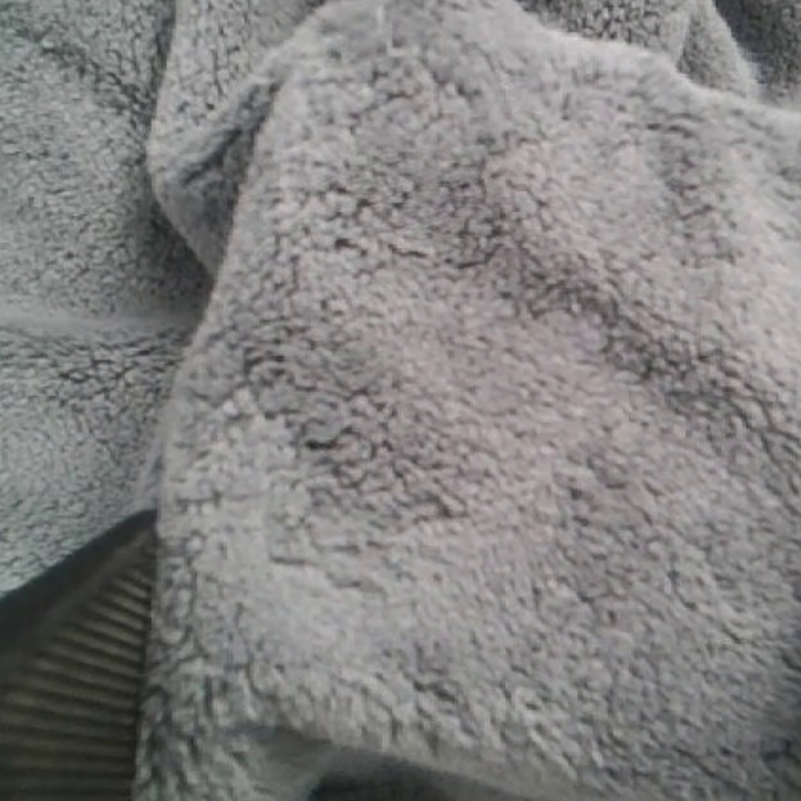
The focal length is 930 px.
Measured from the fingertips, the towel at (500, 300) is 4 cm away.
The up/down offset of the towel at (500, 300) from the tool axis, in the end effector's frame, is 4 cm up.
